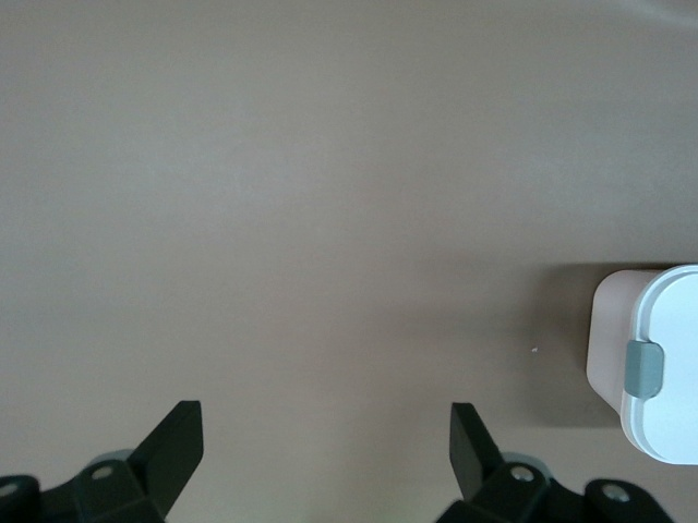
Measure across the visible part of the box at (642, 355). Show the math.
True span ~ 21.5 cm
Opposite edges: (642, 271), (642, 450)
Apparent span = 450 - 271 = 179 px
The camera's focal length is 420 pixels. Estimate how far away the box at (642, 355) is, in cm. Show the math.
Distance = focal length * true span / apparent span = 420 * 21.5 / 179 = 50.4 cm
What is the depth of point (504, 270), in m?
0.622
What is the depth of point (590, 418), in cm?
65.2
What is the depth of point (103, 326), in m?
0.641
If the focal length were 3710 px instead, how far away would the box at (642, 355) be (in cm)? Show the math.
Distance = focal length * true span / apparent span = 3710 * 21.5 / 179 = 445.6 cm
